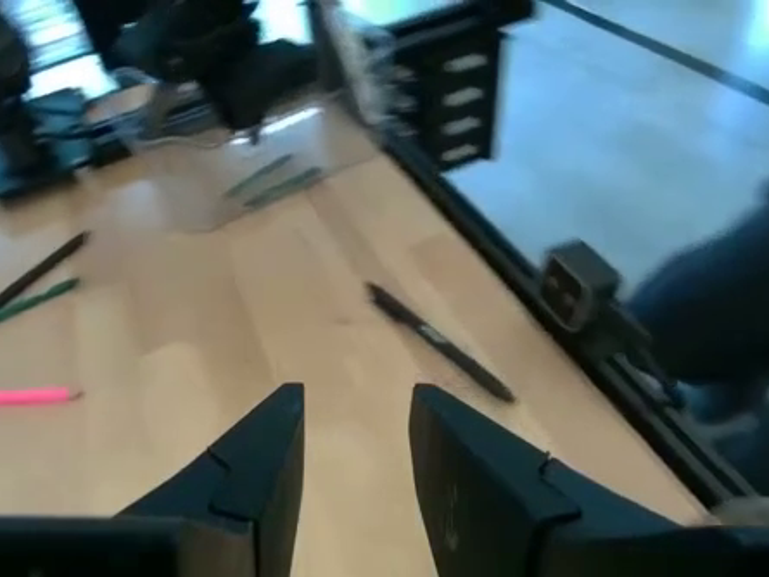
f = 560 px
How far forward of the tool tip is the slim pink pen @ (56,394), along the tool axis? 28.9 centimeters ahead.
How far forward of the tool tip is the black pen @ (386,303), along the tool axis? 31.6 centimeters ahead.
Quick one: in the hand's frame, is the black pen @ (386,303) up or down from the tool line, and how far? The up/down move of the end effector in its own frame that lines it up with the black pen @ (386,303) is 8.4 centimeters down.
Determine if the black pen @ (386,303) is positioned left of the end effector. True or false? false
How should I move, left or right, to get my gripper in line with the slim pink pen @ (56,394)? I'd say left.
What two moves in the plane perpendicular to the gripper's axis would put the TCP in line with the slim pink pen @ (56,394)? Shift 20.8 centimeters to the left and 15.0 centimeters down.
